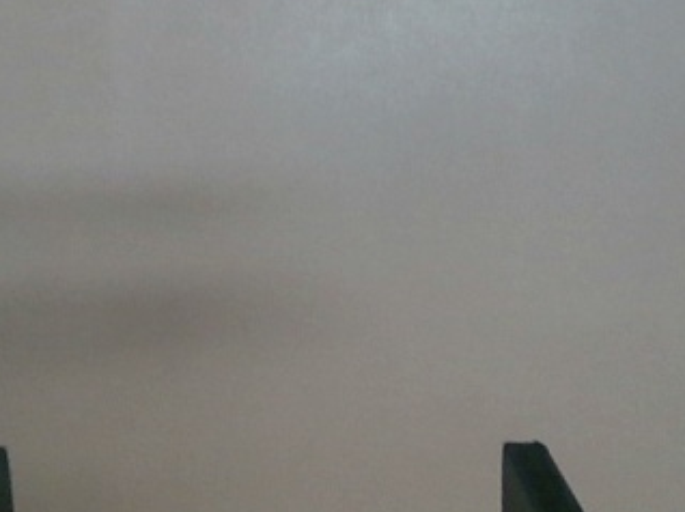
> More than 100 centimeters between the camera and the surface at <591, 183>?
no
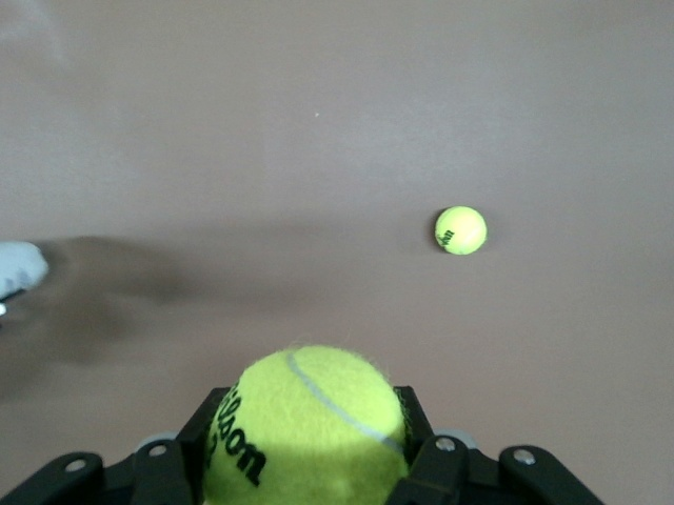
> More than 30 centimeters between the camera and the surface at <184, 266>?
yes
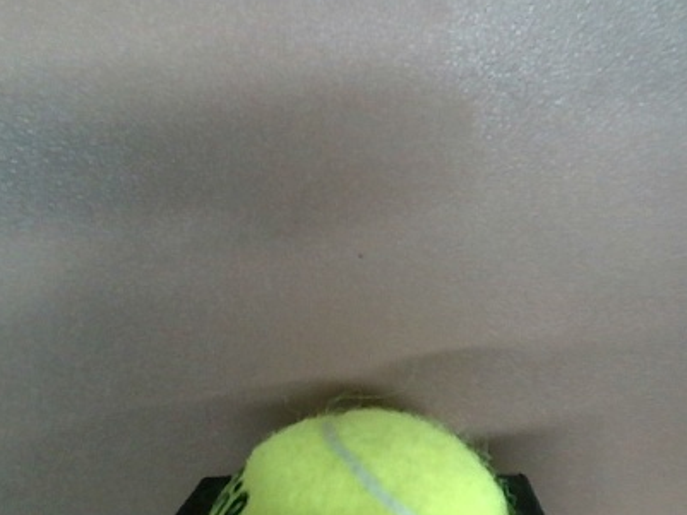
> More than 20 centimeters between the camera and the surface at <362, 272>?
no
